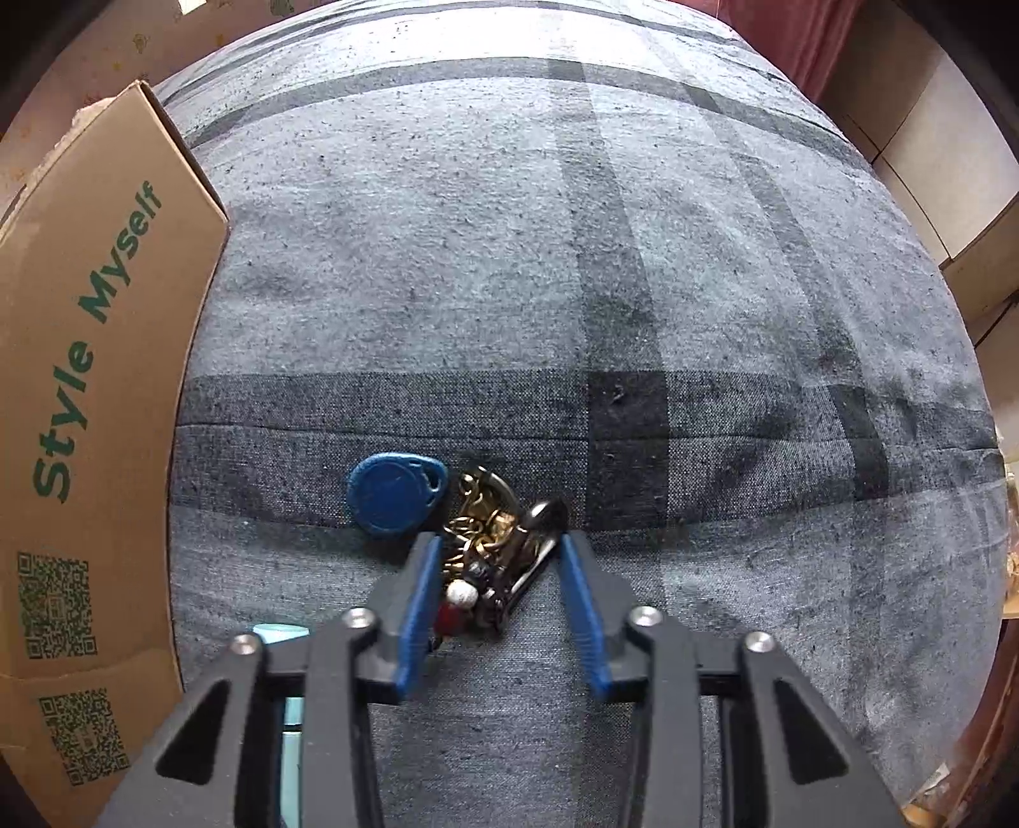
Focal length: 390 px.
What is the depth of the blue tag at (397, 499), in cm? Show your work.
Physical size ≈ 2.5 cm
Endpoints: (397, 453), (397, 534)
Size in pixels = 534 − 453 = 81 px
Depth = focal length × physical size ÷ size in pixels = 390 × 2.5 ÷ 81 = 12.0 cm
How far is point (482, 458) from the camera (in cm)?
12.1
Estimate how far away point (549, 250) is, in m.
0.140
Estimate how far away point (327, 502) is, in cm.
11.8
